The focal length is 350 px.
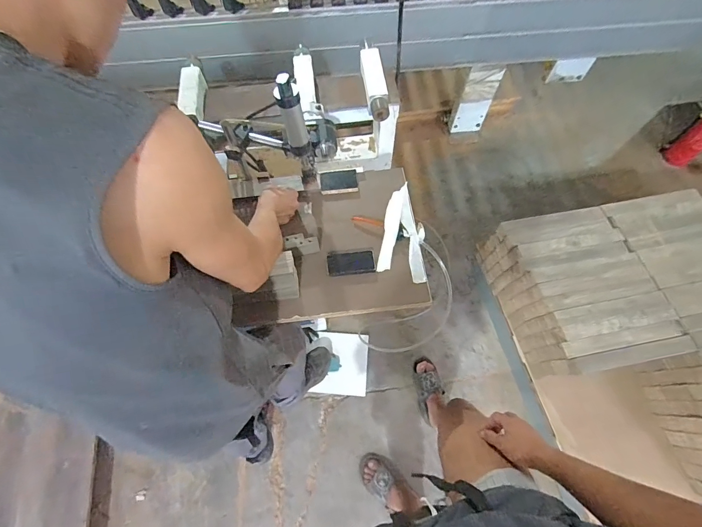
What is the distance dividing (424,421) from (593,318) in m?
0.73

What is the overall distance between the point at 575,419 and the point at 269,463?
1.19 m

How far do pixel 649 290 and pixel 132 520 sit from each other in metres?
2.07

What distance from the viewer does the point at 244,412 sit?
2.081ft

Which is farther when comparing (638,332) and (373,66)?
(638,332)

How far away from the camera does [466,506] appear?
487 mm

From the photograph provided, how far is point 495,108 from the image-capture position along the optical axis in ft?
6.69

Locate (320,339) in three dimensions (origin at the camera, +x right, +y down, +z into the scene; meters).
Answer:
(-0.143, 0.351, 1.628)

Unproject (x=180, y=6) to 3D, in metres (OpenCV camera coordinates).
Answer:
(-0.618, -0.930, 1.277)

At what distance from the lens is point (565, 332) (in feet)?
3.85

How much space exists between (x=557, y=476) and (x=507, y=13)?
151.3cm

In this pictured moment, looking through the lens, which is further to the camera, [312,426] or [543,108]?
[543,108]

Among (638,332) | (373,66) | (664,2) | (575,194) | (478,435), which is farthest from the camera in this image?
(575,194)

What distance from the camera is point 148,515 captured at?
4.397 feet

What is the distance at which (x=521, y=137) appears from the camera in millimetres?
2069

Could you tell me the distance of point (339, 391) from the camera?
4.968 feet

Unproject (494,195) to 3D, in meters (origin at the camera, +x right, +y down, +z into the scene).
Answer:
(0.772, -0.367, 1.899)

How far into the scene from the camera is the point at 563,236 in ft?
4.24

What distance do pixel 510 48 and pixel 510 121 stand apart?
1.793 ft

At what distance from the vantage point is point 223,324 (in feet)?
1.64

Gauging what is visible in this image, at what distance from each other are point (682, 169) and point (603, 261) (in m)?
1.30

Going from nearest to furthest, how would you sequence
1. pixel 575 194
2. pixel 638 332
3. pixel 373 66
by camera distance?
pixel 373 66
pixel 638 332
pixel 575 194

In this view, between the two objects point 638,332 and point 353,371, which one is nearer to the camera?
point 638,332
